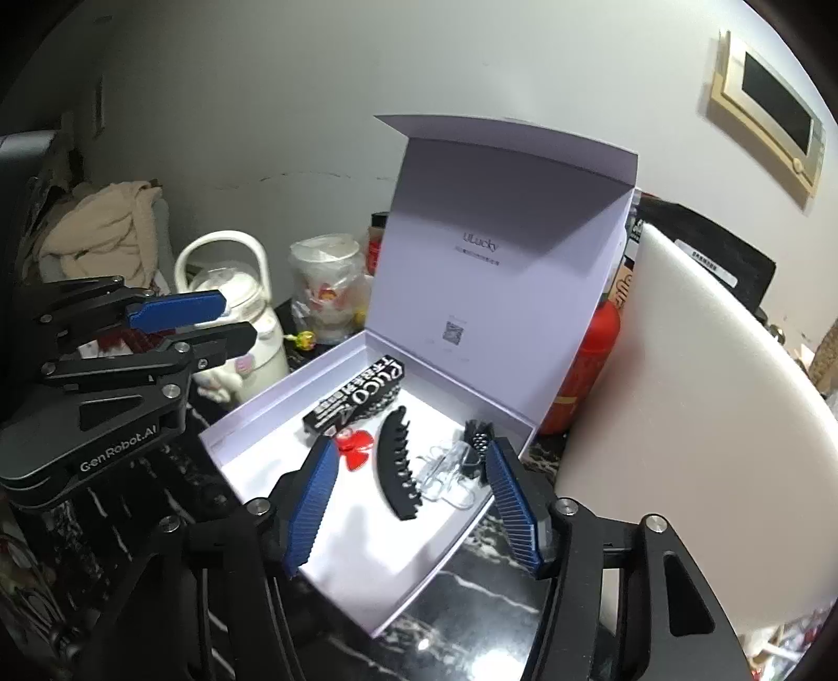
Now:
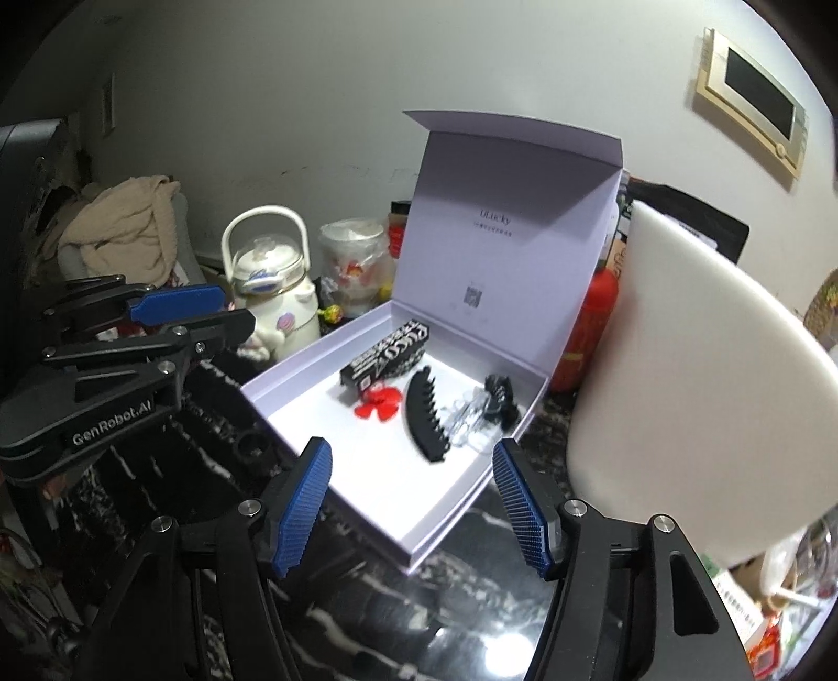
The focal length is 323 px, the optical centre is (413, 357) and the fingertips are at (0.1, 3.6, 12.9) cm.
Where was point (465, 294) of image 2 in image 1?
[445, 330]
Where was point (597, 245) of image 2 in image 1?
[601, 277]
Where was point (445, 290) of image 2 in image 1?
[422, 324]
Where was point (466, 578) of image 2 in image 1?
[434, 642]
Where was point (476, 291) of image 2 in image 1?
[456, 327]
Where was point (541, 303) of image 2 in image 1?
[531, 344]
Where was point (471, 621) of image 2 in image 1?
out of view
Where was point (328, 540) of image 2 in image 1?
[291, 599]
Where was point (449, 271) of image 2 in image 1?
[426, 302]
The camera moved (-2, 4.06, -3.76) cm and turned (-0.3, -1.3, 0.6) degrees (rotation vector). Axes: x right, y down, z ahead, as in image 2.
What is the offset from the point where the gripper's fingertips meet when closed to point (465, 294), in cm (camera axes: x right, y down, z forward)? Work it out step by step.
In image 1: (445, 330)
Lens distortion: small
Corrected for the turn = (445, 330) rotated by (0.3, 1.3, -0.6) degrees = (452, 328)
Disparity in y = 328 - 294 = 34 px
Pixels from centre = 328 - 357 = -29 px
Depth = (focal length * move down - pixels from centre * move ahead) / disparity = (323 * 4.06 - (-29) * (-3.76)) / 34 = (1311.38 - 109.04) / 34 = 1202.34 / 34 = 35.4 cm
Right of the camera: about 5.8 cm
Down from the camera: about -7.0 cm
Offset = (right, down, depth) - fingertips = (5.8, -7.0, 35.4) - (0.1, 3.6, 12.9) = (5.7, -10.6, 22.5) cm
Between the fingers? no
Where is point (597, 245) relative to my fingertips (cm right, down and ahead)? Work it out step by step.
In image 1: (601, 277)
Lens distortion: too large to triangulate
Depth: about 24.7 cm
Right of the camera: about 16.8 cm
Down from the camera: about -10.2 cm
Offset = (right, down, depth) - fingertips = (16.8, -10.2, 24.7) - (0.1, 3.6, 12.9) = (16.7, -13.8, 11.8) cm
Between the fingers? no
